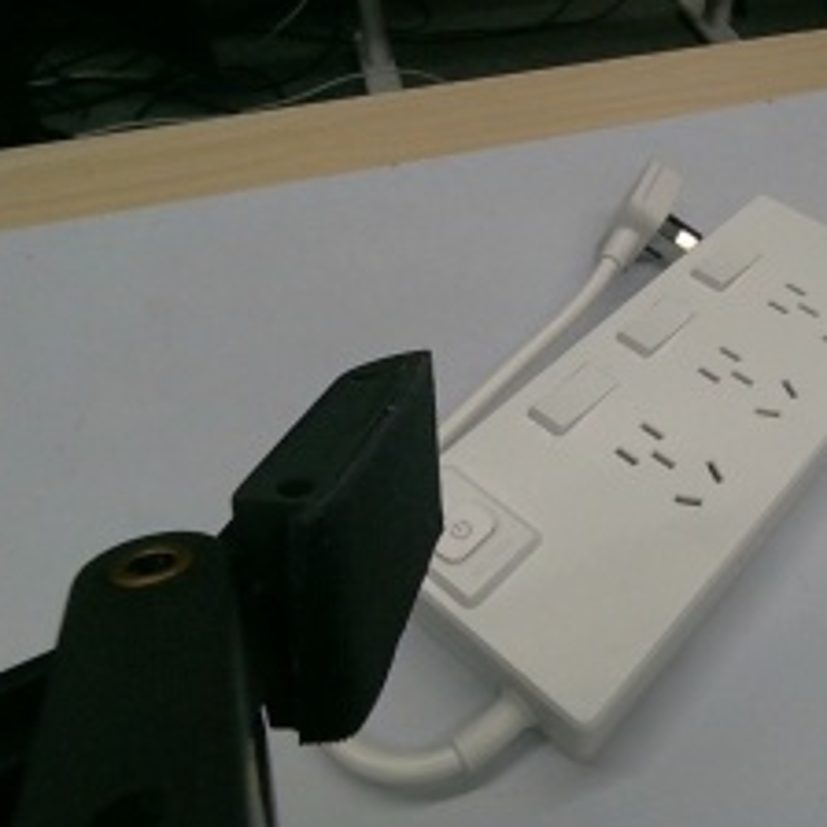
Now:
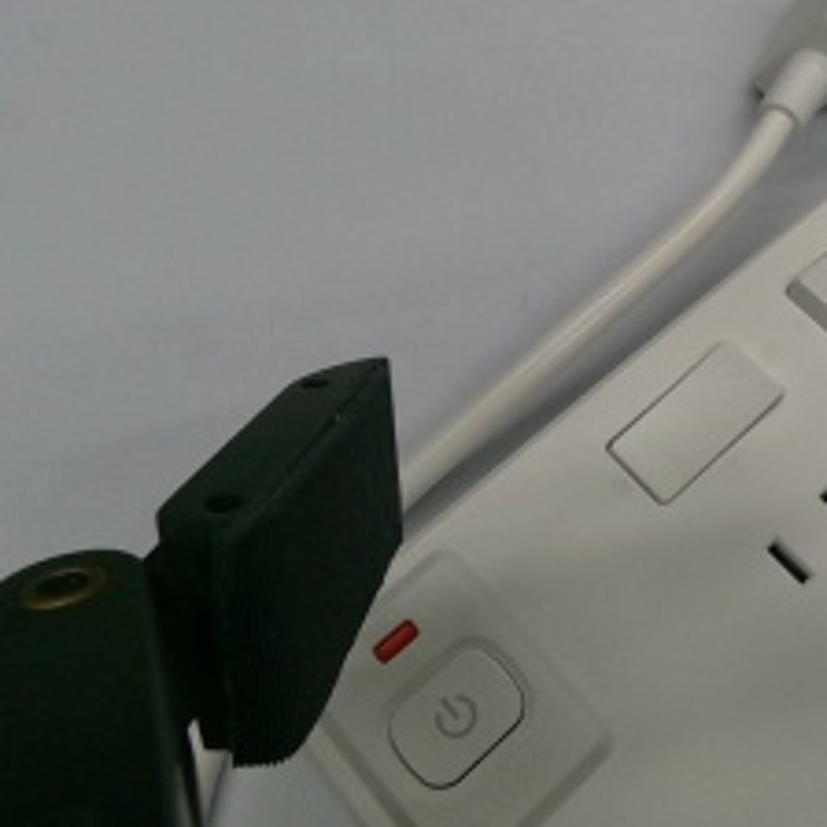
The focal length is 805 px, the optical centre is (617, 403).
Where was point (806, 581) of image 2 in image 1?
[636, 464]
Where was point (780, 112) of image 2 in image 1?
[608, 259]
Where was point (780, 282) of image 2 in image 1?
[613, 334]
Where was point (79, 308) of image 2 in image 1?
[215, 395]
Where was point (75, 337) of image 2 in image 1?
[215, 410]
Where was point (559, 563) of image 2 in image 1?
[507, 466]
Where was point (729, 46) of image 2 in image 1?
[585, 234]
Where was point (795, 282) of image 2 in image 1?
[621, 333]
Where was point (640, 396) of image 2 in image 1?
[543, 390]
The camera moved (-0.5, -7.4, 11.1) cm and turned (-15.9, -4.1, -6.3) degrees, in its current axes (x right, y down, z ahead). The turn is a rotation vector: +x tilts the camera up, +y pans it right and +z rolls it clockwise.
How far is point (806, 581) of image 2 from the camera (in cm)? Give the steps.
Same point in image 1: (636, 464)
Lens distortion: small
Corrected for the turn = (636, 464) rotated by (15.9, 4.1, 6.3) degrees = (700, 243)
Parallax in y = 243 - 581 = -338 px
Pixels from centre = 243 - 403 = -160 px
Depth = (focal length * move down - pixels from centre * move ahead) / parallax = (805 * (-7.4) - (-160) * 11.1) / (-338) = (-5957 - (-1776)) / (-338) = -4181 / (-338) = 12.4 cm
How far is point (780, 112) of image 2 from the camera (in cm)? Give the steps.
Same point in image 1: (608, 259)
Lens distortion: small
Corrected for the turn = (608, 259) rotated by (15.9, 4.1, 6.3) degrees = (698, 13)
Parallax in y = 13 - 112 = -99 px
Pixels from centre = 13 - 403 = -390 px
Depth = (focal length * move down - pixels from centre * move ahead) / parallax = (805 * (-7.4) - (-390) * 11.1) / (-99) = (-5957 - (-4329)) / (-99) = -1628 / (-99) = 16.4 cm
